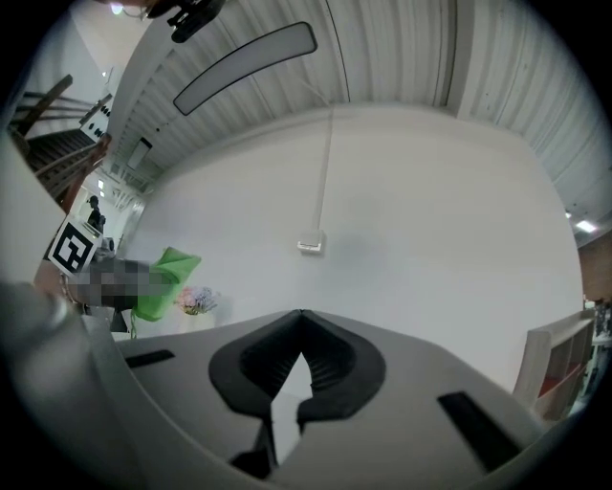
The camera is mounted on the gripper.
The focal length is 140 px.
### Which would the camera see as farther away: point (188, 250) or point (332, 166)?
point (188, 250)

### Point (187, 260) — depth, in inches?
8.3

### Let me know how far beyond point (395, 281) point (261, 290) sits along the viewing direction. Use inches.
5.3

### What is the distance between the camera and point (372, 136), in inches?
26.7

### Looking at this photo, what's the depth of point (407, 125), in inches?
25.2

